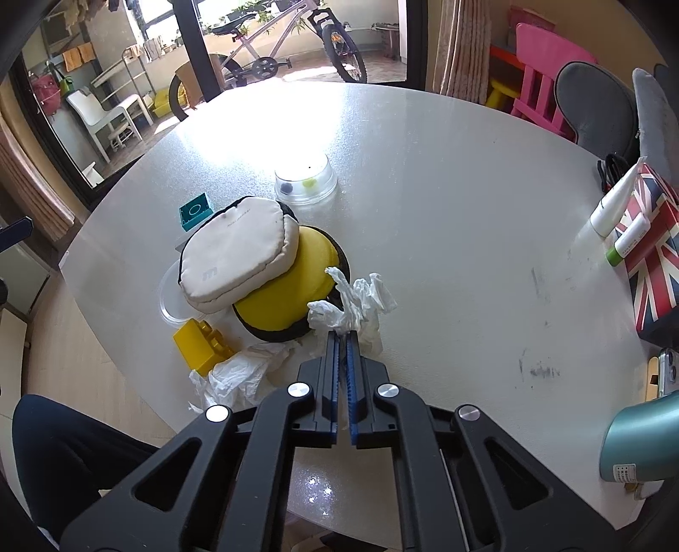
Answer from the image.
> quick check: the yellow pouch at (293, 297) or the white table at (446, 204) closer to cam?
yellow pouch
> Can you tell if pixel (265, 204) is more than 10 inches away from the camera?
no
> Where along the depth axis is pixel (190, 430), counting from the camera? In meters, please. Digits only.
0.056
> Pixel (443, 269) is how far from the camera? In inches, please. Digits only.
7.0
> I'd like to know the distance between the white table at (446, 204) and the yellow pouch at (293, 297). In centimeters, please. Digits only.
15.7
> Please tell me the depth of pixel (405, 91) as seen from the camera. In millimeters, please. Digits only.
349
